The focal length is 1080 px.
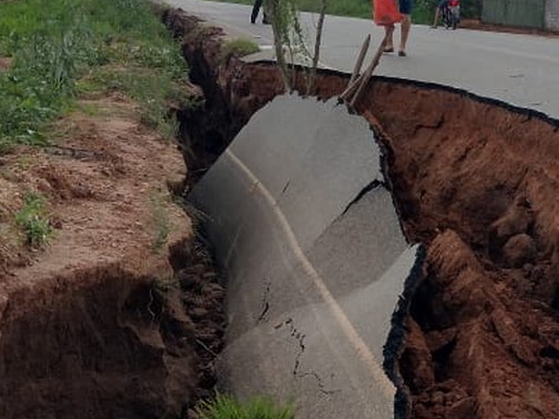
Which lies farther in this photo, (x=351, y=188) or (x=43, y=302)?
(x=351, y=188)

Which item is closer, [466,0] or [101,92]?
[101,92]

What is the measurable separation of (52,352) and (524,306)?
197 centimetres

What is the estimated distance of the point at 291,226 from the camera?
585 cm

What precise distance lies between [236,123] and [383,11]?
6.23 feet

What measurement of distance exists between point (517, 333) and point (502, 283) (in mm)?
691

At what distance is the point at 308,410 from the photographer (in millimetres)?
3748

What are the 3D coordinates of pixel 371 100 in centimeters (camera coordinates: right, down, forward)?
(67, -80, 791)

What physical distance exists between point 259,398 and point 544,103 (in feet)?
12.6

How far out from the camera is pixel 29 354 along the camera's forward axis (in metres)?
4.47

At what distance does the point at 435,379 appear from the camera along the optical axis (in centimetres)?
363

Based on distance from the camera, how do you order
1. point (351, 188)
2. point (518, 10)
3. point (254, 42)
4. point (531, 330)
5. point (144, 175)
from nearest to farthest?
point (531, 330), point (351, 188), point (144, 175), point (254, 42), point (518, 10)

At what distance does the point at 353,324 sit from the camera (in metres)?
3.91

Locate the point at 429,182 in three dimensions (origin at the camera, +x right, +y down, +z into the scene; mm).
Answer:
(867, -154, 6250)

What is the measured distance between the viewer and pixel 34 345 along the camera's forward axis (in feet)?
14.7

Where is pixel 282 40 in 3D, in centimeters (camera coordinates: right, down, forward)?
(3, -127, 818)

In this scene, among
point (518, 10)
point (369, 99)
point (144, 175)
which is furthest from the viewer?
point (518, 10)

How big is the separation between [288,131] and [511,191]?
77.3 inches

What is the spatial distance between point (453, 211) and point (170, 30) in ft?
32.9

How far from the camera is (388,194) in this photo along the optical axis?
4833 mm

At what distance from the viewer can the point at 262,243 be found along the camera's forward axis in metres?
6.15

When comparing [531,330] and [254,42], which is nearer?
[531,330]

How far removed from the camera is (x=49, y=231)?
16.1 feet
